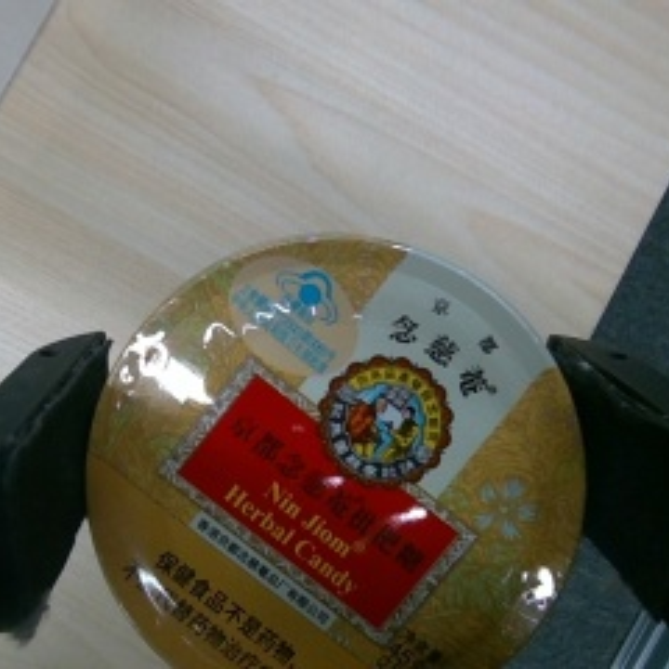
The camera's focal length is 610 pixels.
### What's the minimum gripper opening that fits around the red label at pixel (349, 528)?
0.5 inches

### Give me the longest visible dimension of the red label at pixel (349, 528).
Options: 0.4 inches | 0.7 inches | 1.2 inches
1.2 inches

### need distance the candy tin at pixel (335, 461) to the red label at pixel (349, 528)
0.3 inches

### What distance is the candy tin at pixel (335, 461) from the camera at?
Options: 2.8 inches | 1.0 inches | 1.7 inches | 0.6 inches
2.8 inches

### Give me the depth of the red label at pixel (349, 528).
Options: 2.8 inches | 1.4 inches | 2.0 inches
2.8 inches

